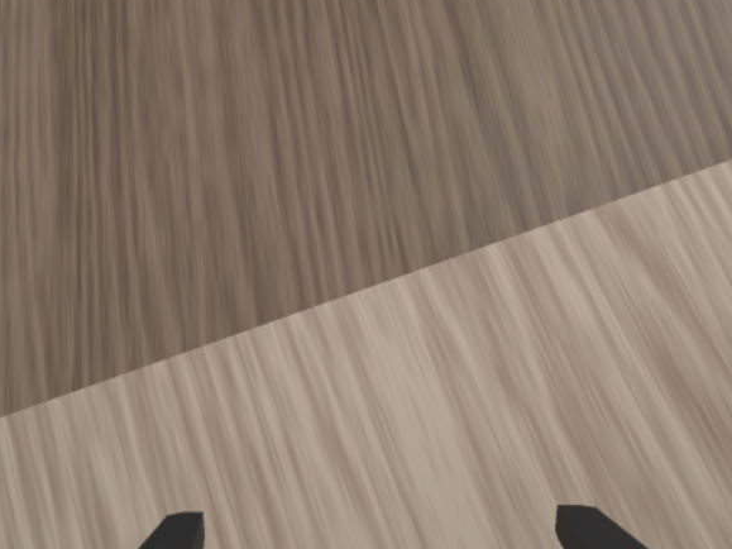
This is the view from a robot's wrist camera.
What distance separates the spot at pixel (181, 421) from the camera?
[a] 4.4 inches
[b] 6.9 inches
[b] 6.9 inches
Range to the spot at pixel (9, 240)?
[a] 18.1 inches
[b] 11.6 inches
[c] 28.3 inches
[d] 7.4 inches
[d] 7.4 inches
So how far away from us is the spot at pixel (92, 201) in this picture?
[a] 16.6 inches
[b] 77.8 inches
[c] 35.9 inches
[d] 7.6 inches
[d] 7.6 inches
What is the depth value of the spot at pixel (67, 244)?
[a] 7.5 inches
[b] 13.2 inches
[a] 7.5 inches
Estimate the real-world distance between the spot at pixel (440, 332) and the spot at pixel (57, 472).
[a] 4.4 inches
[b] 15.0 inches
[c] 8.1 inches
[a] 4.4 inches
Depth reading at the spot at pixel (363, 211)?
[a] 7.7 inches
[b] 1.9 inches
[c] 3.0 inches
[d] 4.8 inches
[a] 7.7 inches
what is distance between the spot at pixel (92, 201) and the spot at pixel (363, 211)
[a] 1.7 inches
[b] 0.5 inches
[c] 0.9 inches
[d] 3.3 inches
[d] 3.3 inches
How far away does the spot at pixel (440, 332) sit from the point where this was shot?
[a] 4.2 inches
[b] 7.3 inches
[b] 7.3 inches
